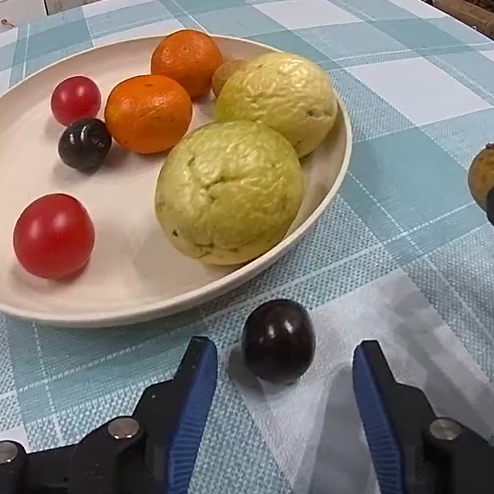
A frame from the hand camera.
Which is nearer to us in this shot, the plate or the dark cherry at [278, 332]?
the dark cherry
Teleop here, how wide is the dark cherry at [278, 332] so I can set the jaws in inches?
1.0 inches
